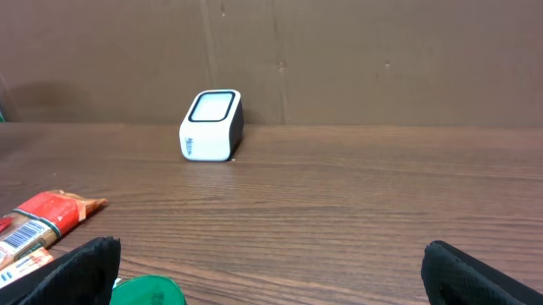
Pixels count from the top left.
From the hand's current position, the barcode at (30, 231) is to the left.
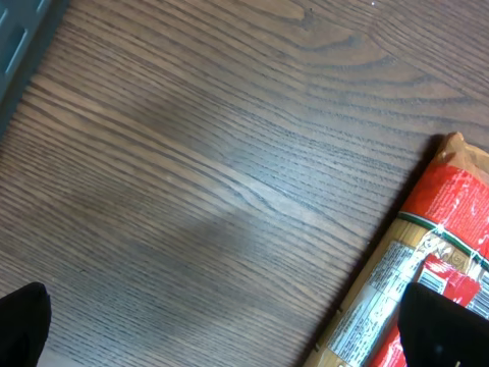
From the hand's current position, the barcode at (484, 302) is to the right.
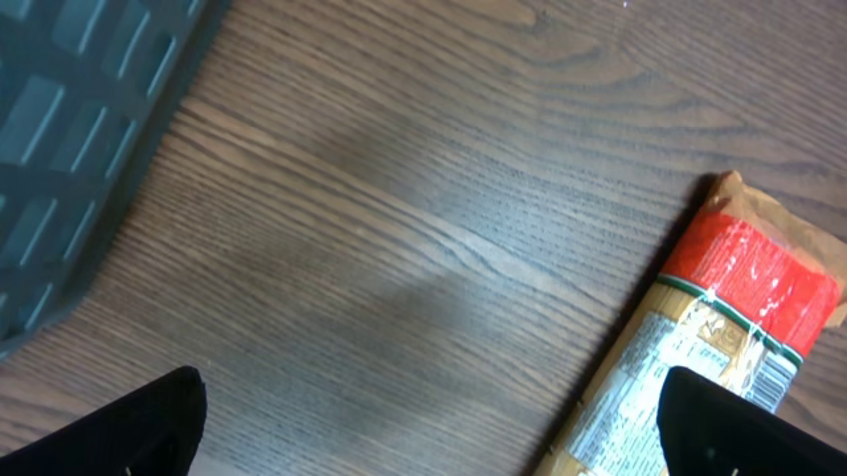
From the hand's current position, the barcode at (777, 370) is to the right.
